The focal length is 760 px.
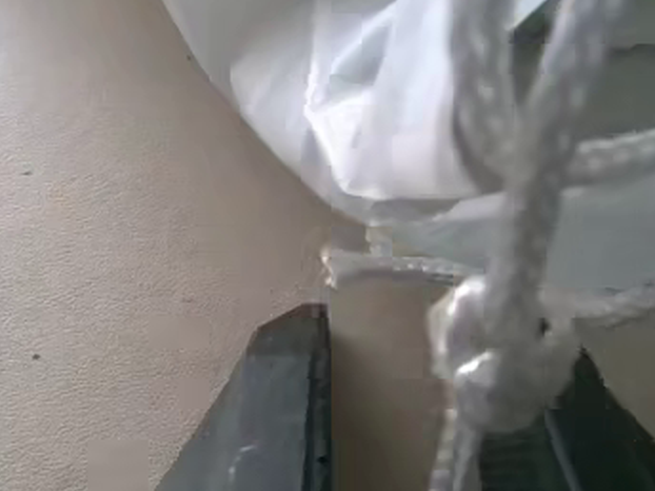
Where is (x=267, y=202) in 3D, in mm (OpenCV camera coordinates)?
(-9, -6, 115)

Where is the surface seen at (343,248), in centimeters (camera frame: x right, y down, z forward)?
(0.2, 0.0, 10.8)

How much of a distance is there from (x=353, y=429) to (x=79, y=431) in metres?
0.035

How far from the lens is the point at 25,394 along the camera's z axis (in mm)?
97

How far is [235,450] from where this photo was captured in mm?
68

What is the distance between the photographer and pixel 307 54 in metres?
0.103

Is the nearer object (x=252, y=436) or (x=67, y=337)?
(x=252, y=436)

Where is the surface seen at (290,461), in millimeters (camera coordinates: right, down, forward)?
(-3, 19, 66)

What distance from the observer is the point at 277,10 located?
0.107 metres

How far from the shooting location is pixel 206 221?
4.46 inches

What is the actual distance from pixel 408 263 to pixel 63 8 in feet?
0.286

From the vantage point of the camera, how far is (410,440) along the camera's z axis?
3.72 inches

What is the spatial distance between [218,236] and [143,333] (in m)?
0.019

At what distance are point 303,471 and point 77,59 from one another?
0.096m

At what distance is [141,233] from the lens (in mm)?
112

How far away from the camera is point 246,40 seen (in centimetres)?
11.4

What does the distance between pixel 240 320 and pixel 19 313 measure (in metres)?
0.031

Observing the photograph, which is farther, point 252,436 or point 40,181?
point 40,181

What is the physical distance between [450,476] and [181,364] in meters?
0.038

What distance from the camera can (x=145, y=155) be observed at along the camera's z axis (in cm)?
12.1
